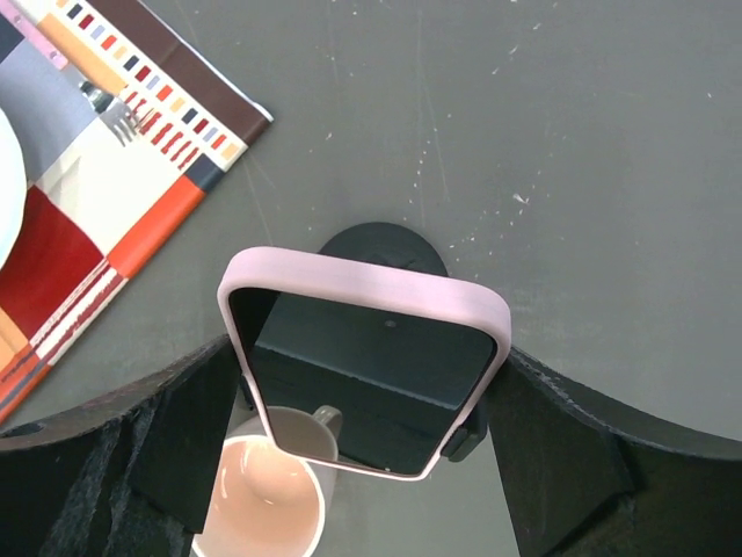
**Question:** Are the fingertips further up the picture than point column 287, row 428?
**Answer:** yes

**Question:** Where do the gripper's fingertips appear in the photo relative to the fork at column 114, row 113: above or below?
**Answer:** below

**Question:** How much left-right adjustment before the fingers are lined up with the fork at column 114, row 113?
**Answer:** 21 cm left

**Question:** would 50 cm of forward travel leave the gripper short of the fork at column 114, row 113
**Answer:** no

